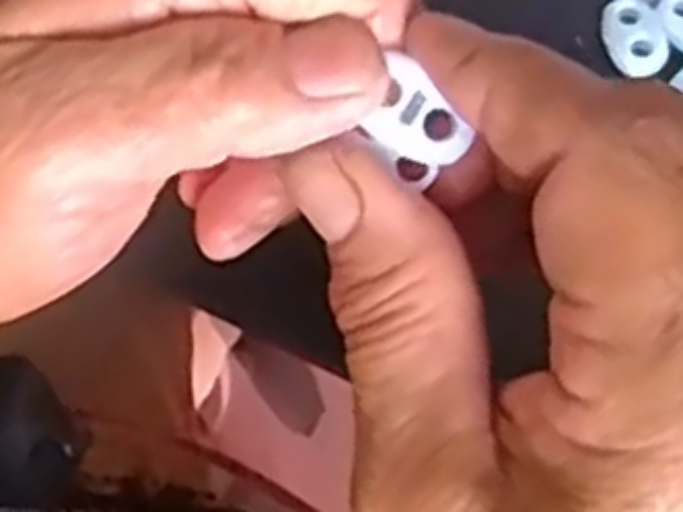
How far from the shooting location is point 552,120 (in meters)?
0.173

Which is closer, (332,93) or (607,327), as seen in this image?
(607,327)

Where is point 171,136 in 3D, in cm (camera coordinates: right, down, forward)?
(-2.5, -1.8, 18.2)

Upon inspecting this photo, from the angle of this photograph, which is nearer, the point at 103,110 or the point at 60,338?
the point at 103,110

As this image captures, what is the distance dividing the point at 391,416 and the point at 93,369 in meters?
0.449

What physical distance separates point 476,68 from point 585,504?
65 mm

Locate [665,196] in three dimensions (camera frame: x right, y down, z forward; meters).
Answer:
(0.044, -0.008, 0.167)

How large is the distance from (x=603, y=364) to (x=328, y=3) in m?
0.071

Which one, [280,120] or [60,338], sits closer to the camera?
[280,120]

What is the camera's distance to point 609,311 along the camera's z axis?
0.165 m

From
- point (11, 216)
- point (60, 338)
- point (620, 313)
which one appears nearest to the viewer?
point (620, 313)

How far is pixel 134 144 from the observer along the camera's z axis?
181 mm

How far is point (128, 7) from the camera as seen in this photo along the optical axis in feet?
0.605

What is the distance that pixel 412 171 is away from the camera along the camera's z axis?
200 millimetres

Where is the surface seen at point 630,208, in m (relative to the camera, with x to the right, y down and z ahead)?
(0.039, -0.006, 0.166)

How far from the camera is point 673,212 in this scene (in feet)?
0.545

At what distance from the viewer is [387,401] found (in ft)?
0.619

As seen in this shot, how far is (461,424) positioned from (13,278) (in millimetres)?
74

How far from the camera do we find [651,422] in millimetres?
162

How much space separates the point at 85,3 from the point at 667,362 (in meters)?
0.100

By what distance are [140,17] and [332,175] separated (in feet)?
0.126

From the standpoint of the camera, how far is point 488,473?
18.1cm

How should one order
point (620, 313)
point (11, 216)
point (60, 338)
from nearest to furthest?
point (620, 313), point (11, 216), point (60, 338)
